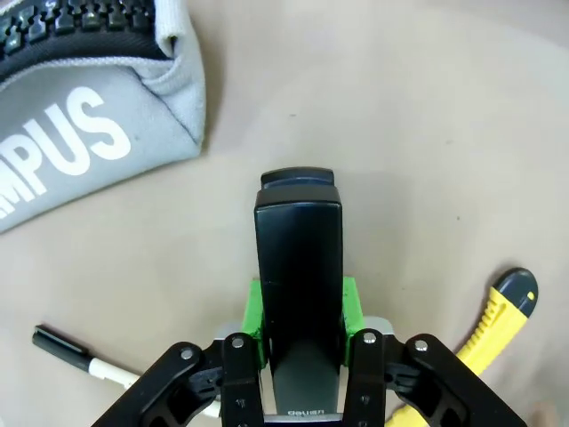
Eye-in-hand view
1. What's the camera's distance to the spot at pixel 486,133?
I'd estimate 13.9 cm.
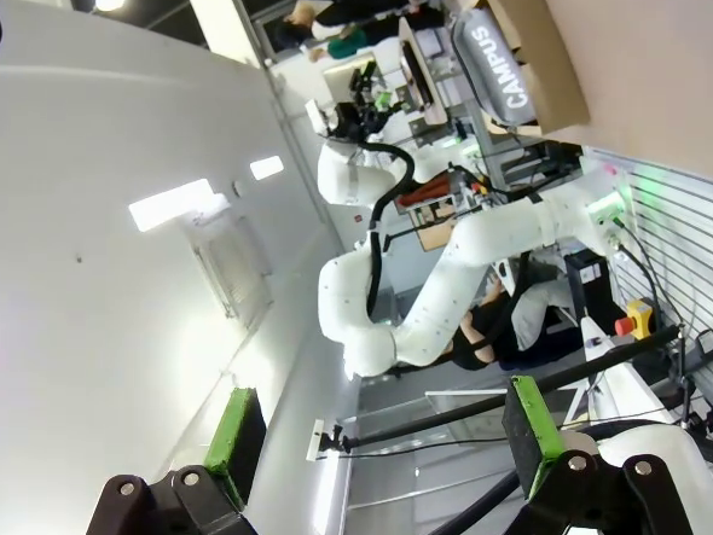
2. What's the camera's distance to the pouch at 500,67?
I'd estimate 64.3 cm.
